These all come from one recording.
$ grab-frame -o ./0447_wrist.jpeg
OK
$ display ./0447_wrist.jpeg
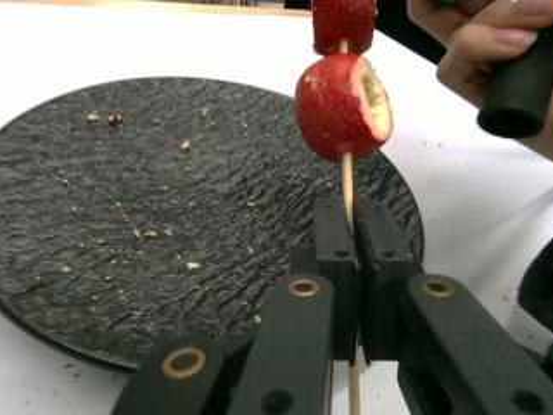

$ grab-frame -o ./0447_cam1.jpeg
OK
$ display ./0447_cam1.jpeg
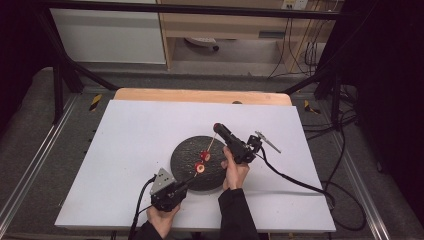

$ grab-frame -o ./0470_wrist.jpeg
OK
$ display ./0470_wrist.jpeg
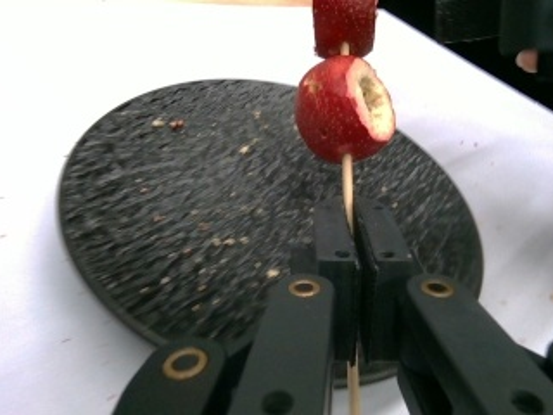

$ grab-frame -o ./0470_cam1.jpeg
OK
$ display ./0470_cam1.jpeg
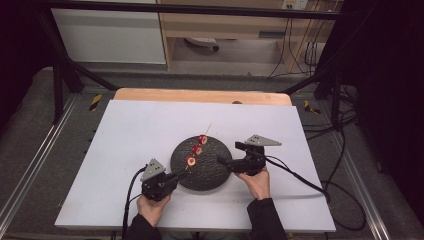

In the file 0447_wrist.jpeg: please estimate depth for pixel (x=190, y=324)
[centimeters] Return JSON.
{"result_cm": 14}
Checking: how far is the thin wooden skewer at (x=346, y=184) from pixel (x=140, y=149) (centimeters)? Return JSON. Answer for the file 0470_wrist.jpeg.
{"result_cm": 13}
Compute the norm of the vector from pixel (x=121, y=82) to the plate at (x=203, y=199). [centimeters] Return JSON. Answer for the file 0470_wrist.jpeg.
{"result_cm": 14}
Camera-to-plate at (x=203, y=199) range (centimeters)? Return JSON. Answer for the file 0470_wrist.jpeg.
{"result_cm": 19}
